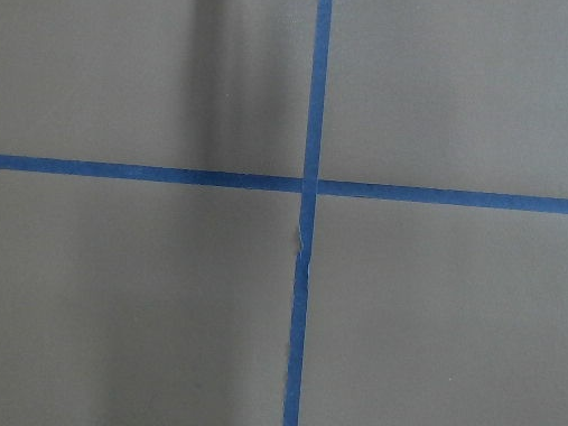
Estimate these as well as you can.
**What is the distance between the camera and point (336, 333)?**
Roughly 13.7 inches from the viewpoint.

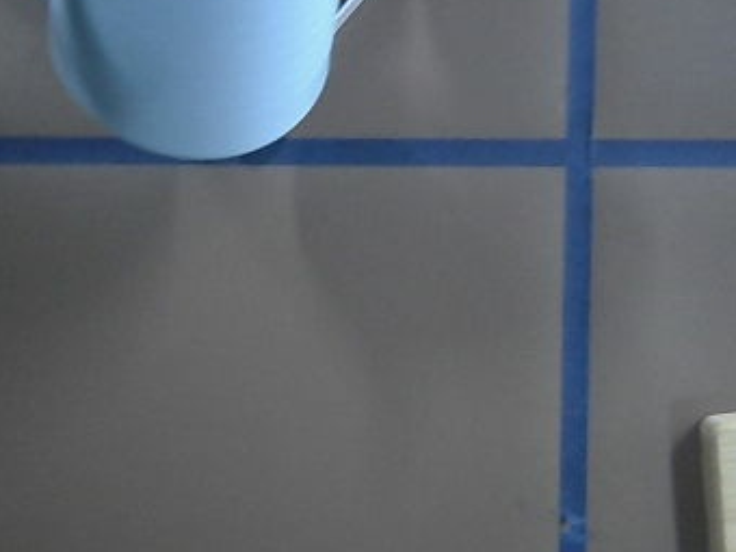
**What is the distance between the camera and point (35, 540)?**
Roughly 14.5 inches from the viewpoint.

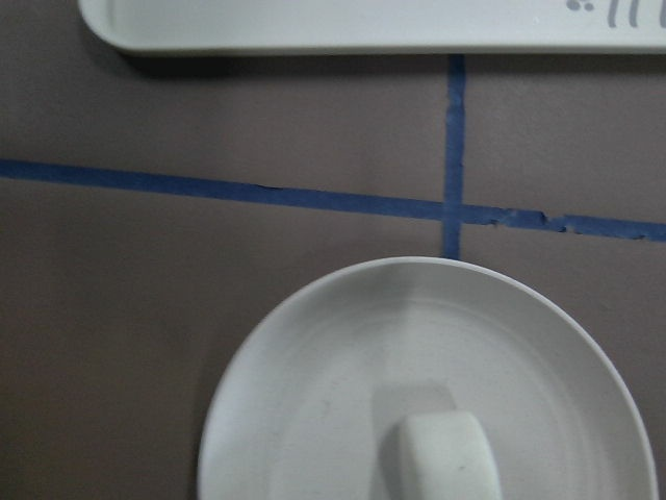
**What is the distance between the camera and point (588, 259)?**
Roughly 9.9 inches from the viewpoint.

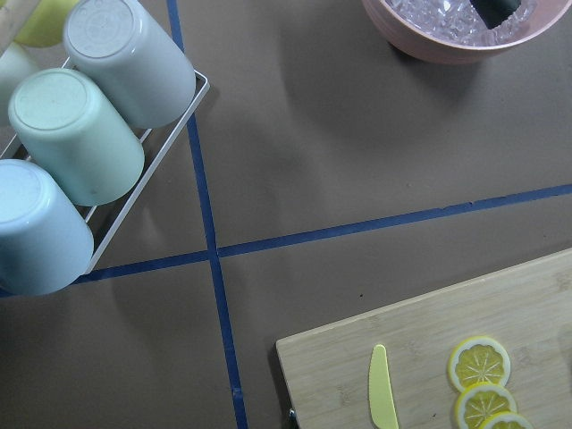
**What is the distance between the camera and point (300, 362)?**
Roughly 15.4 inches from the viewpoint.

